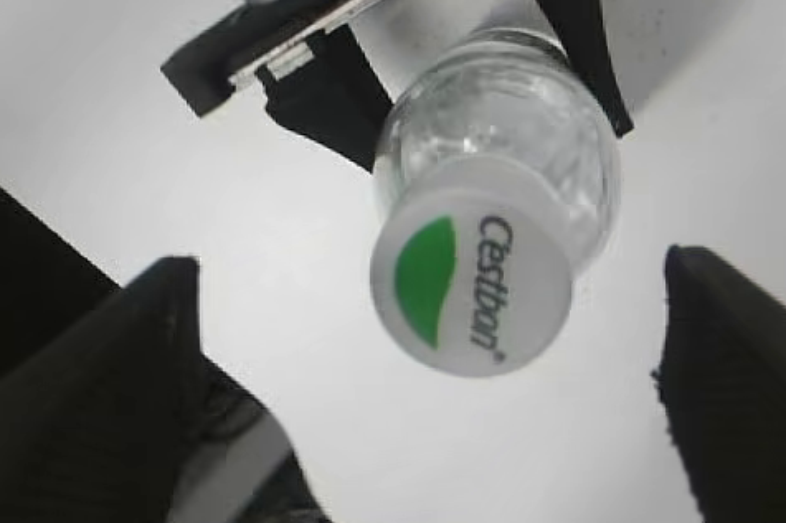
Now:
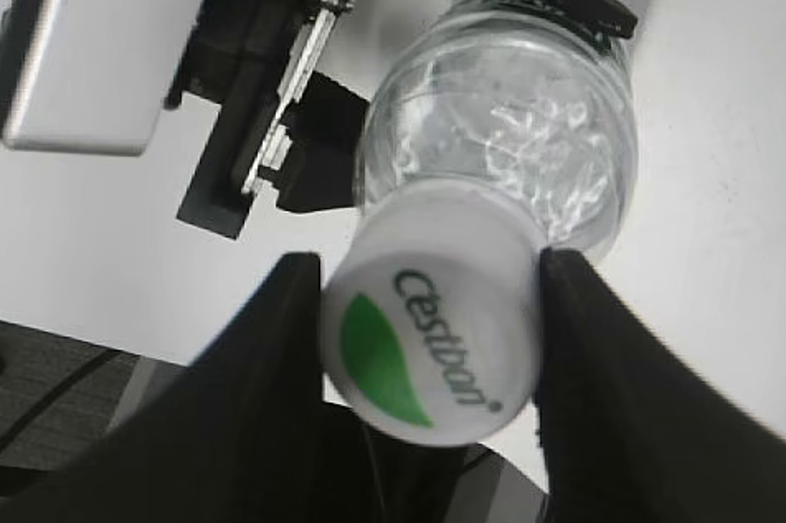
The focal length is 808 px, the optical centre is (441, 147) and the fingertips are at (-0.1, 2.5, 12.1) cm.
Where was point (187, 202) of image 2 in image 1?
[177, 59]
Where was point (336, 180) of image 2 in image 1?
[338, 117]
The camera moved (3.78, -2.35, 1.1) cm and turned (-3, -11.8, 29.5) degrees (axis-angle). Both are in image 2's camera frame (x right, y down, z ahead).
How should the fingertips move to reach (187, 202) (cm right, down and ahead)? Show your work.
Match in image 1: (177, 59)
Lens distortion: small
Without the rotation = (177, 59) rotated by (3, 11.8, -29.5) degrees = (326, 118)
Parallax in x = 326 - 187 = 139 px
Pixels from centre = 326 - 441 = -115 px
Depth = (focal length · move right - pixels from centre · move ahead) / parallax = (808 · 3.78 - (-115) · 1.1) / 139 = (3054.24 - (-126.5)) / 139 = 3180.74 / 139 = 22.9 cm
Right of the camera = (x - centre x) · depth / focal length = (187 - 441) · 22.9 / 808 = -7.2 cm
Down from the camera = (y - centre y) · depth / focal length = (202 - 147) · 22.9 / 808 = 1.6 cm
Offset = (right, down, depth) - fingertips = (-7.2, 1.6, 22.9) - (-0.1, 2.5, 12.1) = (-7.1, -0.9, 10.8) cm
Between the fingers? no
